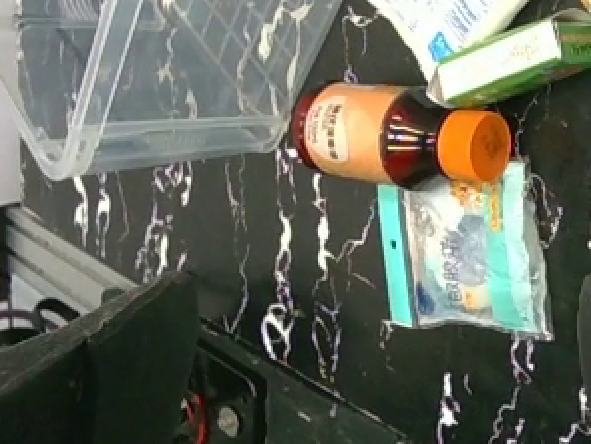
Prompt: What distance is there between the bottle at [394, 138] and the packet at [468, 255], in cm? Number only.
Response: 6.0

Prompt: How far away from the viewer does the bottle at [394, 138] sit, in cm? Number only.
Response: 31.5

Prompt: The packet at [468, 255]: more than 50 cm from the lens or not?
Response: no

